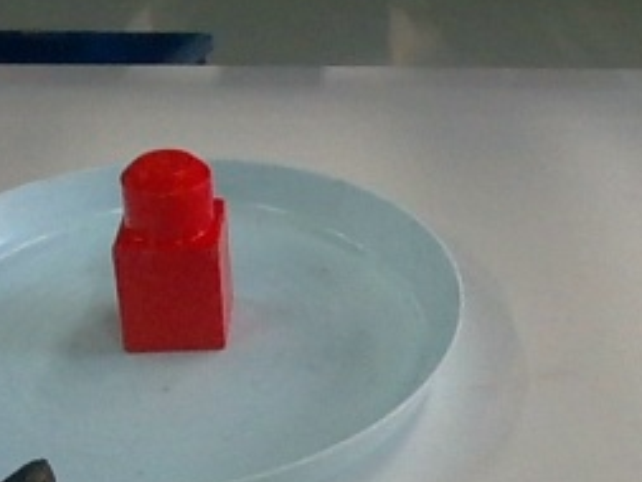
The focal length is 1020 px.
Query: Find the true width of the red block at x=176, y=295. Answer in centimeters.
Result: 3.2 centimeters.
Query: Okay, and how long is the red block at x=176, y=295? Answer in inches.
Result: 2.4 inches.
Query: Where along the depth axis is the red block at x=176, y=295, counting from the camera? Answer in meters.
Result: 0.304 meters.
